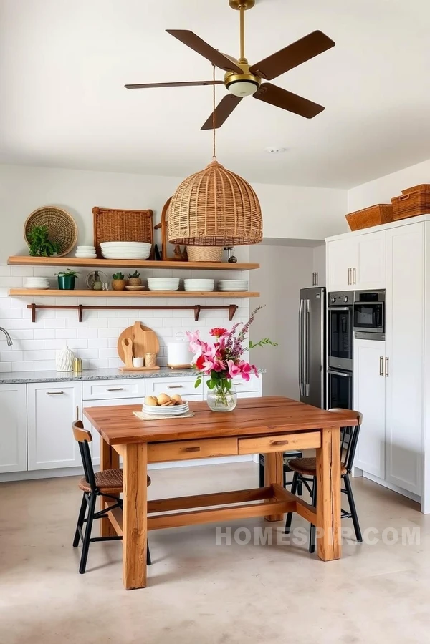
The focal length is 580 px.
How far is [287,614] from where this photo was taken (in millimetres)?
2775

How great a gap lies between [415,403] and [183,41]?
3143 mm

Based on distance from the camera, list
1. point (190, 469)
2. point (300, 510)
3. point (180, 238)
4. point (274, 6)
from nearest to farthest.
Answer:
point (274, 6) → point (180, 238) → point (300, 510) → point (190, 469)

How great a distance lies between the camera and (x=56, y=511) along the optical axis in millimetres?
4223

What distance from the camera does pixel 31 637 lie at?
258cm

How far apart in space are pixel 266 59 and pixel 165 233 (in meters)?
3.39

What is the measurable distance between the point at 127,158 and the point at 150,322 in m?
1.62

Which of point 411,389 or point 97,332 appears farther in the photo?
point 97,332

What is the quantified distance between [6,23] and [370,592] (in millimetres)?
3303

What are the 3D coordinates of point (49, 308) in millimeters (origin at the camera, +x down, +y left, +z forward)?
(-124, 1550, 5438)

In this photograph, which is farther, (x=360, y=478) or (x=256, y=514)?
(x=360, y=478)

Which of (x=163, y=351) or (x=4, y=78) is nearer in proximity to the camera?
(x=4, y=78)

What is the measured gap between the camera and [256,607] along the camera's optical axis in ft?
9.33

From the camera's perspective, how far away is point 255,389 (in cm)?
561

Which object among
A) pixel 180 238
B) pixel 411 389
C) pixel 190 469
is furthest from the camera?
pixel 190 469

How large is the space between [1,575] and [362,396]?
311 cm

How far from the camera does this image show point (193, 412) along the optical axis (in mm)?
3588

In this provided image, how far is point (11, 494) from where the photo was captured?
461 centimetres

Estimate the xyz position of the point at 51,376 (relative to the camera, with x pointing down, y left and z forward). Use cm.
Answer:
(47, 142, 505)

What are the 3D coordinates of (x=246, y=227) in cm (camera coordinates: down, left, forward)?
(-48, -16, 296)

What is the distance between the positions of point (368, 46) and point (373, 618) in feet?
9.17

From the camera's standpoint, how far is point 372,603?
114 inches

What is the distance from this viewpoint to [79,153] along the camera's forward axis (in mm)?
4867
